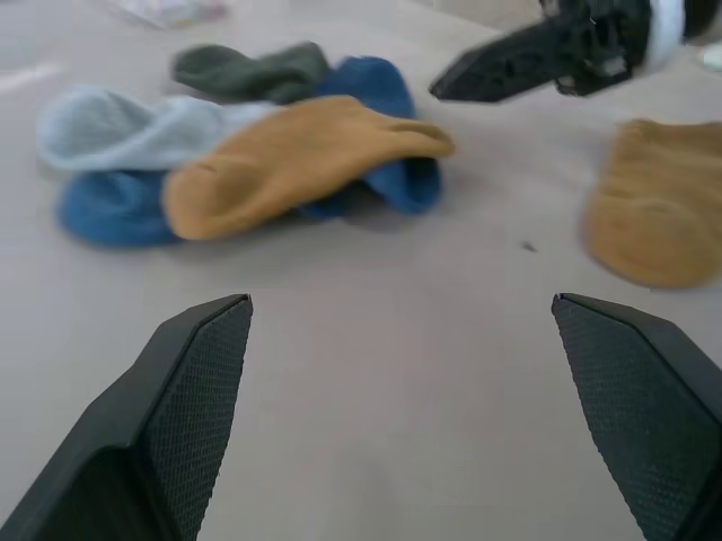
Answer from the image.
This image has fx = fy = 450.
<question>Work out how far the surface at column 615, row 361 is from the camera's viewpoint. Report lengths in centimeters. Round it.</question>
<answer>8 cm or so.</answer>
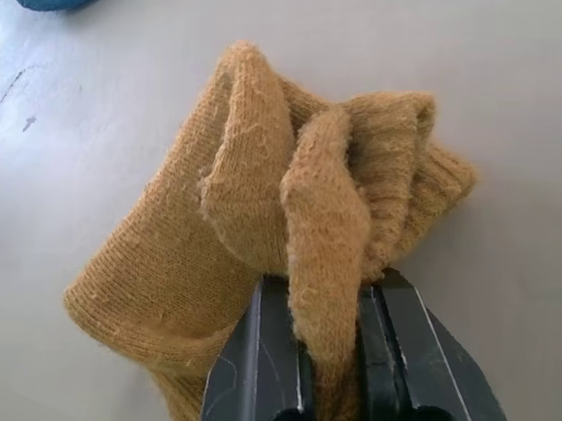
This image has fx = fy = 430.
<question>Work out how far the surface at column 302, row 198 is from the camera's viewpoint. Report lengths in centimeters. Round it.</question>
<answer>7 cm or so.</answer>
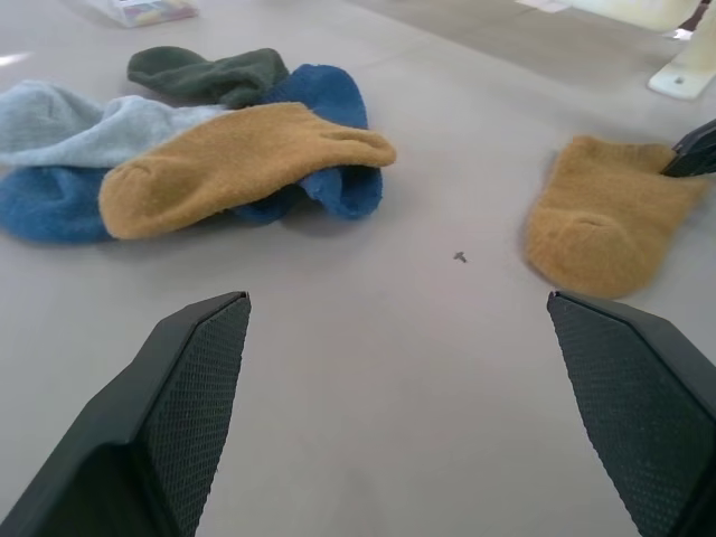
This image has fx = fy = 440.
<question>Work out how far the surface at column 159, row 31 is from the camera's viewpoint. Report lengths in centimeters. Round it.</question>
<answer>45 cm or so.</answer>
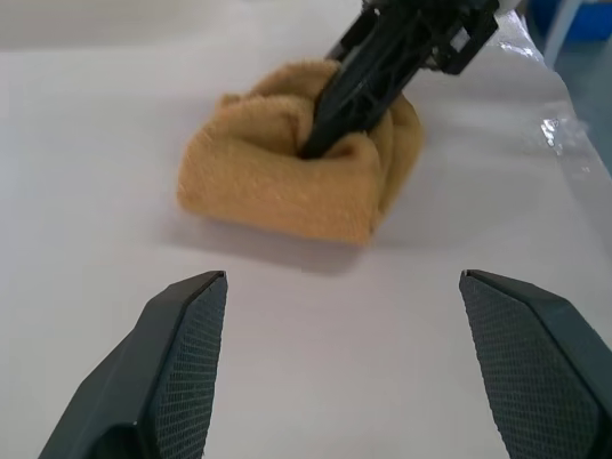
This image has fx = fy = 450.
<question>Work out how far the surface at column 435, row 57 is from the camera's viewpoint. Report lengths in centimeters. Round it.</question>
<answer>18 cm or so.</answer>
